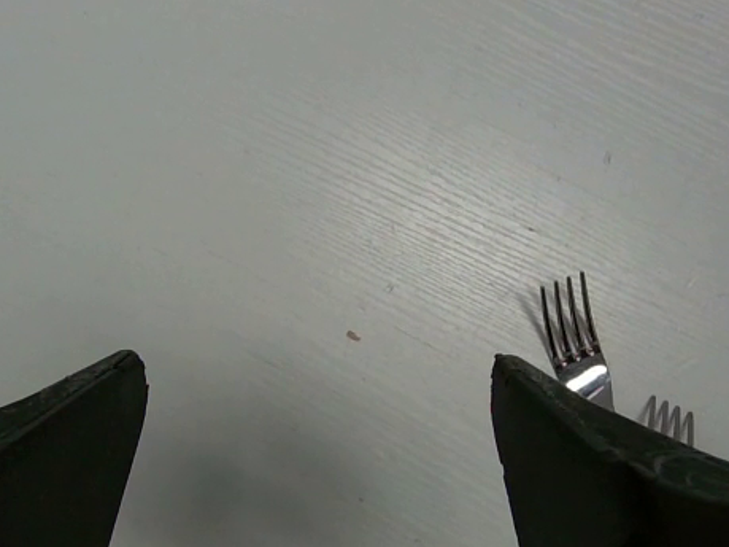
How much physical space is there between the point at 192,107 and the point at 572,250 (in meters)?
0.202

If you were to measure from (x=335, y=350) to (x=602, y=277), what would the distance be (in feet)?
0.443

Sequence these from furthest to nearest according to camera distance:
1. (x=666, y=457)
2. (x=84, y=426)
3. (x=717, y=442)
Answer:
1. (x=717, y=442)
2. (x=84, y=426)
3. (x=666, y=457)

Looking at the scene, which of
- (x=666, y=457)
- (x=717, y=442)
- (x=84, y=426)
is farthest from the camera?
(x=717, y=442)

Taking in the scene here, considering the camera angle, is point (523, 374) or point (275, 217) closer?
point (523, 374)

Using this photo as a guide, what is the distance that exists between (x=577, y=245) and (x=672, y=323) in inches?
2.34

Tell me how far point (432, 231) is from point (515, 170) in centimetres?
5.0

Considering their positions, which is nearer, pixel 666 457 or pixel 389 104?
pixel 666 457

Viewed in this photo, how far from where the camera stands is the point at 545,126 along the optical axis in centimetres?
31.4

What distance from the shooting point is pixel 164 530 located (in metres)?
0.299

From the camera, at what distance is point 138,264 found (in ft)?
1.012

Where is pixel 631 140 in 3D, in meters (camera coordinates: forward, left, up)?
(0.313, -0.131, 0.065)

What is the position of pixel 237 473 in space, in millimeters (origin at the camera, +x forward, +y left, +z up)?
(301, 63, -98)

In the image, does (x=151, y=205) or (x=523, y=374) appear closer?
(x=523, y=374)

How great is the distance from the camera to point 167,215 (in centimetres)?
31.0

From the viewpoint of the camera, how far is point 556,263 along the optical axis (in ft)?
1.013

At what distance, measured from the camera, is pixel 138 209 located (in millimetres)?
310

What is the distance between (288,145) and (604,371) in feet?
0.623

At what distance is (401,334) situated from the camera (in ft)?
1.003

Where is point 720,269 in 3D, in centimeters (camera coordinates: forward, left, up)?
(30.9, -17.3, 0.2)

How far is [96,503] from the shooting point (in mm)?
117

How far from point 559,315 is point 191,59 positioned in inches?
8.81

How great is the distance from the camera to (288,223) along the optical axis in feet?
1.017
